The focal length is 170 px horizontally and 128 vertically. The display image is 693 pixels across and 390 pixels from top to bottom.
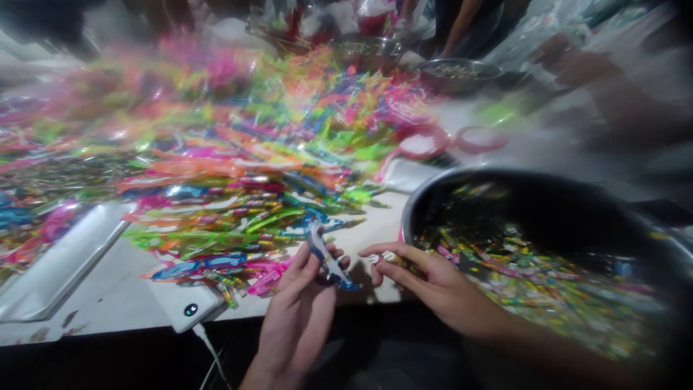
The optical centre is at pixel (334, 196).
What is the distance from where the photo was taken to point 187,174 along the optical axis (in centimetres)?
28.8

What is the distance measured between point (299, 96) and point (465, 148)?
0.75 metres

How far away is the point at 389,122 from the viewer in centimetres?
51.8

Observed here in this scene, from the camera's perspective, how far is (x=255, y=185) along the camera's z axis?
0.33 metres

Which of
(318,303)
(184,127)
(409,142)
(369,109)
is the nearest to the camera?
(318,303)

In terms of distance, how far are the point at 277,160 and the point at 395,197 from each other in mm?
299

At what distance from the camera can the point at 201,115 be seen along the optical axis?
64.8 centimetres

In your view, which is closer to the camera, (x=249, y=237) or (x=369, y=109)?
(x=249, y=237)

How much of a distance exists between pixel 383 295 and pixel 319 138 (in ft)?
1.79

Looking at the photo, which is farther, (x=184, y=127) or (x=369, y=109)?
(x=184, y=127)

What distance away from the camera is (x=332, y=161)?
1.526 ft

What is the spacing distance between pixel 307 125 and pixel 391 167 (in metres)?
0.35

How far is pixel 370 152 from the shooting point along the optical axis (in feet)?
1.66

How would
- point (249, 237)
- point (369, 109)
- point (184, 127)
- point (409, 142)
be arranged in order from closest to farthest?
point (249, 237) → point (409, 142) → point (369, 109) → point (184, 127)

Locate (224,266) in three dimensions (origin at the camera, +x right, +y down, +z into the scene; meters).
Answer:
(-0.192, 0.163, 0.299)

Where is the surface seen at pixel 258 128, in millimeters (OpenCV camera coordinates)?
(-261, -306, 585)

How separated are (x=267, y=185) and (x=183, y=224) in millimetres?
162

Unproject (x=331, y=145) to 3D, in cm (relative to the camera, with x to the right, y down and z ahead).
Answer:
(-1.1, -21.4, 54.5)

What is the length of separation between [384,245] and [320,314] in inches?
4.85

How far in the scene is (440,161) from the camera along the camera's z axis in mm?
462

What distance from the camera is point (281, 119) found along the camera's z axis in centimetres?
59.8

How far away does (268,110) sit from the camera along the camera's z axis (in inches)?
23.97

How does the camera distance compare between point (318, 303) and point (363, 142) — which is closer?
point (318, 303)
